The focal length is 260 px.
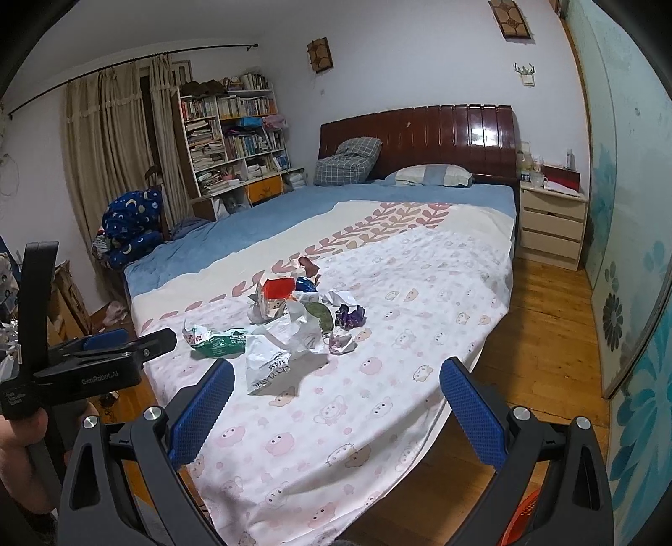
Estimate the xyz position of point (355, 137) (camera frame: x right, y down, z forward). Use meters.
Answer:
(0.177, -1.450, 2.227)

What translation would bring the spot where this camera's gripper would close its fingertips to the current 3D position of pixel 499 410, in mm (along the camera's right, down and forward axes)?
(58, 9, -56)

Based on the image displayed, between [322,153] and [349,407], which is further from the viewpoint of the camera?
[322,153]

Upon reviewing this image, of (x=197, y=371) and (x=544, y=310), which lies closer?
(x=197, y=371)

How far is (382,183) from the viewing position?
1832 mm

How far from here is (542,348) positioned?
0.843m

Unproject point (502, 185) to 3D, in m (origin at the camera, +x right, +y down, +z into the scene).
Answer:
(1.188, -0.729, 1.481)

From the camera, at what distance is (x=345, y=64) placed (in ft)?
6.375

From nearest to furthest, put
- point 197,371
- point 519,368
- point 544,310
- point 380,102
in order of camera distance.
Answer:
1. point 197,371
2. point 519,368
3. point 544,310
4. point 380,102

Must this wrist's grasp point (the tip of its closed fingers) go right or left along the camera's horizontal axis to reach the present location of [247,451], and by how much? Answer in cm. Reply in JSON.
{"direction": "left", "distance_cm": 9.3}

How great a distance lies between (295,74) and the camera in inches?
91.10

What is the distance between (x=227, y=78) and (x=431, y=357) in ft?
10.885

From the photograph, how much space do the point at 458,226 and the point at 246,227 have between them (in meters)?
1.109

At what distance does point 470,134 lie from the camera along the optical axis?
5.012 ft

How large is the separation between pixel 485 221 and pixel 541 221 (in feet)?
3.134

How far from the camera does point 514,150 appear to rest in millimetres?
1347

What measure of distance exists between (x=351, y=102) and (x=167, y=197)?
2165mm

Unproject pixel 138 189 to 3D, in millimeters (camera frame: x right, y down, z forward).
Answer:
(-2010, -982, 1918)

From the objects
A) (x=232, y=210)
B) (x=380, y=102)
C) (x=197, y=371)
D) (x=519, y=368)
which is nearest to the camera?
(x=197, y=371)

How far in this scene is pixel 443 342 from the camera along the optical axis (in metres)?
0.349

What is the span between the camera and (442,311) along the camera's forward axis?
414mm

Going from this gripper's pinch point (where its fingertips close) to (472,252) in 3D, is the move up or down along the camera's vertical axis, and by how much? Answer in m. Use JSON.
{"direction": "up", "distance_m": 0.126}

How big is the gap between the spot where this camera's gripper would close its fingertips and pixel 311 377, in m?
0.197

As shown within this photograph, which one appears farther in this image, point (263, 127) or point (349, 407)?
point (263, 127)

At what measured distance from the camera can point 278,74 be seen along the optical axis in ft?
7.929

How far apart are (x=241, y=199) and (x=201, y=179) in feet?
1.608

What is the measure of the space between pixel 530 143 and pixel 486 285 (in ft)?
5.876
